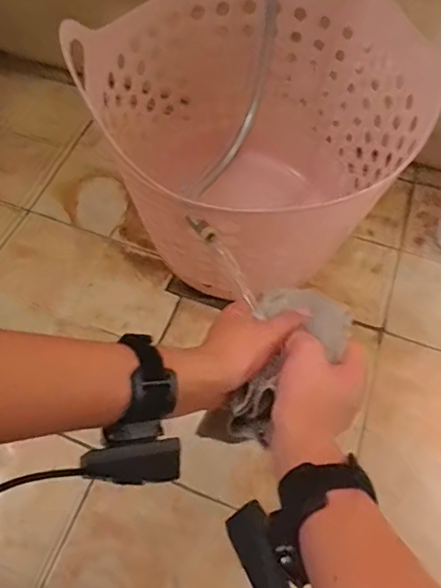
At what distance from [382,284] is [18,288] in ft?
1.83

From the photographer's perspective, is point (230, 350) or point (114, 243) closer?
point (230, 350)

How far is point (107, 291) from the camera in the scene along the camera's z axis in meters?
0.74

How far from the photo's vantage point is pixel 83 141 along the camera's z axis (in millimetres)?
887

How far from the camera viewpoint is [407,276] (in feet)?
2.52

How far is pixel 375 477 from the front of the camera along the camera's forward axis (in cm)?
61.8

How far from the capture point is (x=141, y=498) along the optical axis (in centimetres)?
59.9

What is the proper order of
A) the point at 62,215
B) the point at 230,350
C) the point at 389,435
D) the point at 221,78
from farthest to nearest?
the point at 62,215 > the point at 221,78 > the point at 389,435 > the point at 230,350

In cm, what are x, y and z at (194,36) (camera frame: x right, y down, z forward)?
(-3.7, -36.5, 66.9)

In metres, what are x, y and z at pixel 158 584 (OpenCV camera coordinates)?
(-0.068, 0.320, 0.563)

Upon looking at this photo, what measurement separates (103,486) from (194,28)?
2.022 feet

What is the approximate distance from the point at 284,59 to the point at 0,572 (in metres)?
0.76

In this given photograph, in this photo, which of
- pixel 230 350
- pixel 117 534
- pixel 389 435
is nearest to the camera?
pixel 230 350

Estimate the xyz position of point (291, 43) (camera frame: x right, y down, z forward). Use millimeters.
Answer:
(103, -362, 688)

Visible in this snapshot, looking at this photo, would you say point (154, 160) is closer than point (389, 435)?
No

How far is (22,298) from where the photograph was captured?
0.73m

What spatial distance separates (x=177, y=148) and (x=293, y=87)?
8.26 inches

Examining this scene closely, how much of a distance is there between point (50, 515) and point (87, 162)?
1.883 ft

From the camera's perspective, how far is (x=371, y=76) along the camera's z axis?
0.64 meters

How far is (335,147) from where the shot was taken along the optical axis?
75.8 centimetres

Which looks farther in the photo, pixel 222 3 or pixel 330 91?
pixel 330 91

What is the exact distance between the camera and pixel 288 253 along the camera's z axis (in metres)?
0.60

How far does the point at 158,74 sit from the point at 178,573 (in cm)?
64.4
